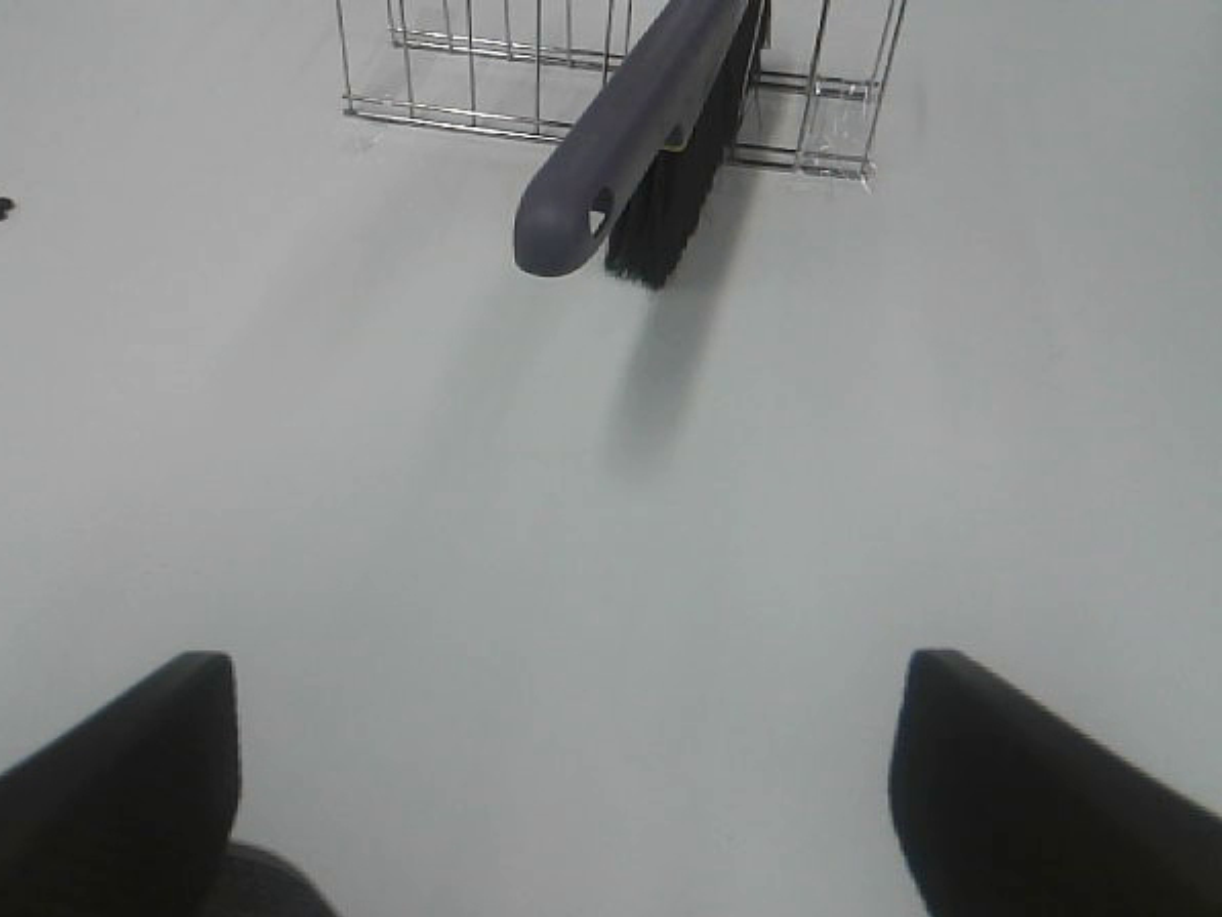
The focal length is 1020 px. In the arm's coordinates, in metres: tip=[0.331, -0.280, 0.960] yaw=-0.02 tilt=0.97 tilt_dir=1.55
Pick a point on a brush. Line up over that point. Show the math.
Brush: pixel (638, 124)
Where the gripper would land: below the image
Gap right in the image: about 0.029 m
Gap up in the image: about 0.253 m
Image right, in the arm's axes = (cos(yaw), sin(yaw)) = (cos(-0.02), sin(-0.02)) = (1.000, -0.020)
Image up, in the arm's axes = (-sin(yaw), cos(yaw)) = (0.020, 1.000)
Move = gap right * image right + gap up * image up = 0.029 * (1.000, -0.020) + 0.253 * (0.020, 1.000) = (0.034, 0.252) m
Target = tip + move = (0.331, -0.280) + (0.034, 0.252) = (0.365, -0.028) m
Length of the move = sqrt(0.034^2 + 0.252^2) = 0.254 m
Lined up already (within 0.02 m)? 0.254 >= 0.02, so no
